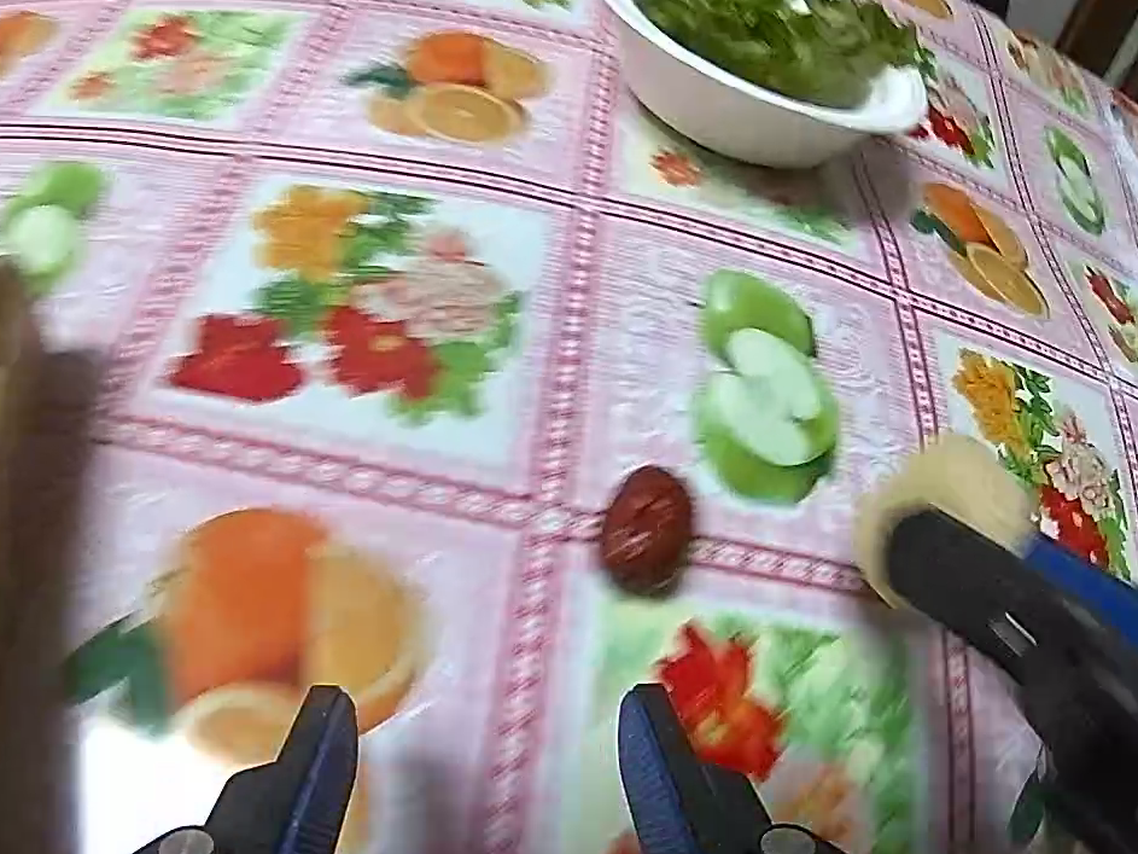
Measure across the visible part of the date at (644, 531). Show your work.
Physical span ≈ 2.3 cm
Endpoints: (599, 520), (694, 543)
Span in pixels = √((694 − 599)² + (543 − 520)²) = 98 px
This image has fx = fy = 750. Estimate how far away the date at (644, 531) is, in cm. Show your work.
Distance from the camera = focal length × physical span ÷ span in pixels = 750 × 2.3 ÷ 98 = 17.6 cm
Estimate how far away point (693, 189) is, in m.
0.254
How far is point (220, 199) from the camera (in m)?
0.225
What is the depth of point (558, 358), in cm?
20.9
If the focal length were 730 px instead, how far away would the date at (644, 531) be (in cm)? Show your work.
Distance from the camera = focal length × physical span ÷ span in pixels = 730 × 2.3 ÷ 98 = 17.1 cm
